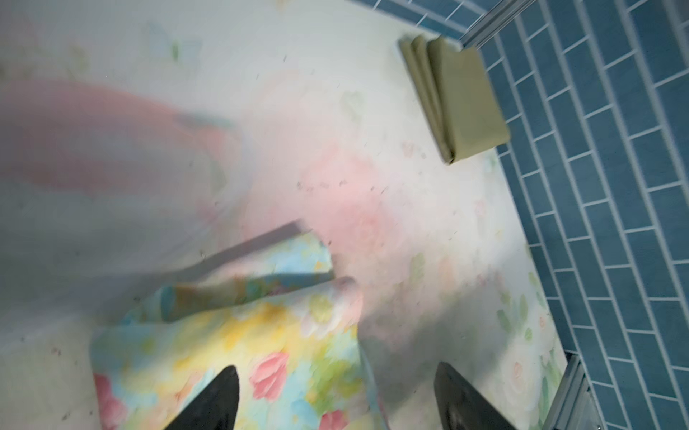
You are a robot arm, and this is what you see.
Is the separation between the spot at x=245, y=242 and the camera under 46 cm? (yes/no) Yes.
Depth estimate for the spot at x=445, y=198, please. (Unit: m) 0.40 m.
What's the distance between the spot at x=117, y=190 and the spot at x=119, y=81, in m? 0.08 m.
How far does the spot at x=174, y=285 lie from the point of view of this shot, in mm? 173 mm.
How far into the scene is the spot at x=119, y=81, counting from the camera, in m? 0.18 m.
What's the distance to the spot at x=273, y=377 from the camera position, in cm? 17 cm.
